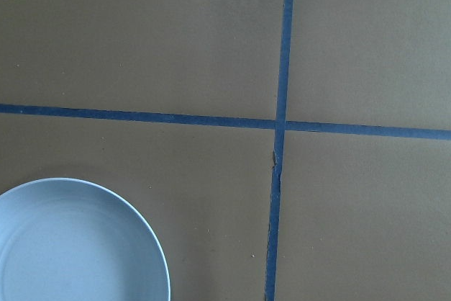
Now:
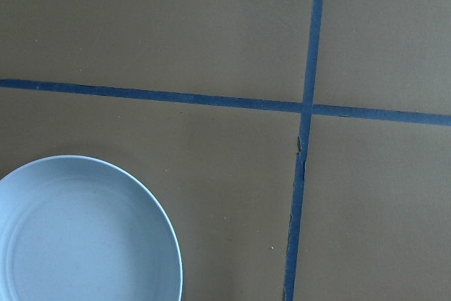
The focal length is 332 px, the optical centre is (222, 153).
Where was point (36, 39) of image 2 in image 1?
[17, 65]
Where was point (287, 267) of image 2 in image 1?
[267, 273]
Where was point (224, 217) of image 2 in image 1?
[207, 230]
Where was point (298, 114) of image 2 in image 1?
[273, 131]
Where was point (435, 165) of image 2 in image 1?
[397, 173]
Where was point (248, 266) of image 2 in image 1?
[231, 274]
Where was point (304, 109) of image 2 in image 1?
[278, 126]
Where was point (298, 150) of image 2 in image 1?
[274, 164]
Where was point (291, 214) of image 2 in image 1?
[269, 224]
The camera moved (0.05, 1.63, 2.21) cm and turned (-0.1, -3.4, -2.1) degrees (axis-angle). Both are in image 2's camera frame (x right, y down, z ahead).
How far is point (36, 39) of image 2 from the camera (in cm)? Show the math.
Same point in image 1: (17, 65)
Lens distortion: small
Without the rotation = (17, 65) rotated by (0.1, 3.4, 2.1) degrees = (46, 60)
Disparity in y = 60 - 39 = 21 px
Pixels from centre = 60 - 153 = -93 px
Depth = (focal length × move down - pixels from centre × move ahead) / disparity = (332 × 1.63 - (-93) × 2.21) / 21 = (541.16 - (-205.53)) / 21 = 746.69 / 21 = 35.6 cm
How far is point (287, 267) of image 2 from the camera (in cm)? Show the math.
Same point in image 1: (267, 273)
Lens distortion: small
Without the rotation = (267, 273) rotated by (0.1, 3.4, 2.1) degrees = (283, 275)
Disparity in y = 275 - 267 = 8 px, too small to triangulate
Estimated depth ≈ 32.9 cm
